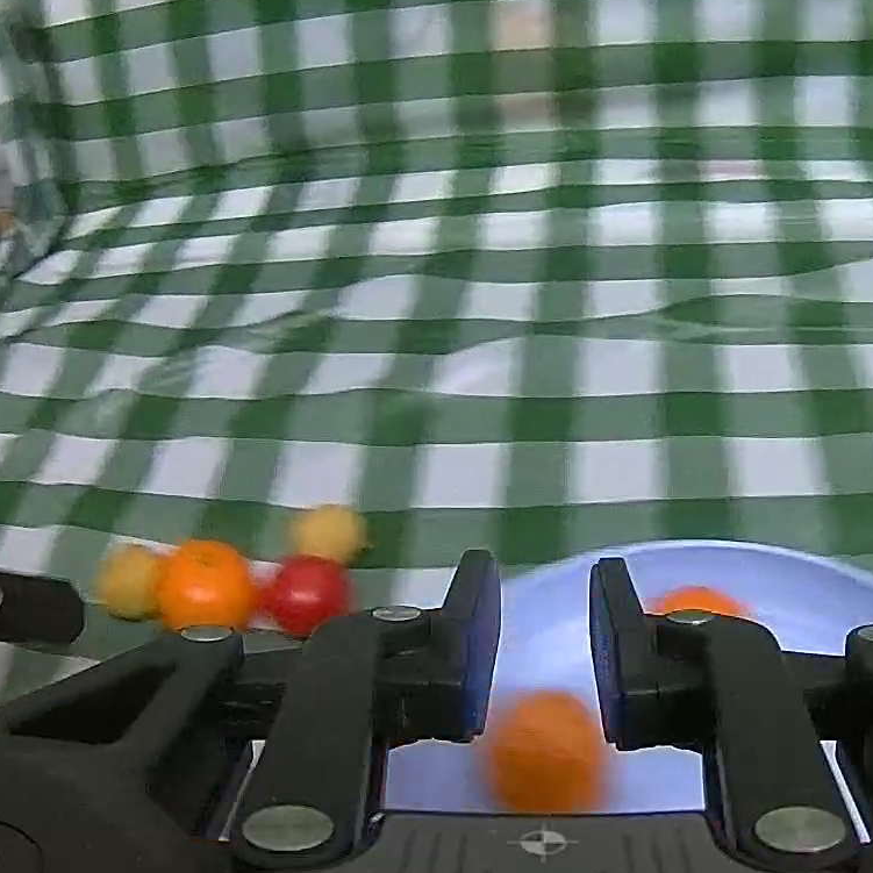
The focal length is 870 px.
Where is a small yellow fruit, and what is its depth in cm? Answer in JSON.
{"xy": [323, 529], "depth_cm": 30.4}
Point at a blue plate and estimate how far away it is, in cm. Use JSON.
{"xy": [801, 598], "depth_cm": 25.7}
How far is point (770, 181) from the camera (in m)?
0.471
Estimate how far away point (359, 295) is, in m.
0.428
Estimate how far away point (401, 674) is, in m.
0.092
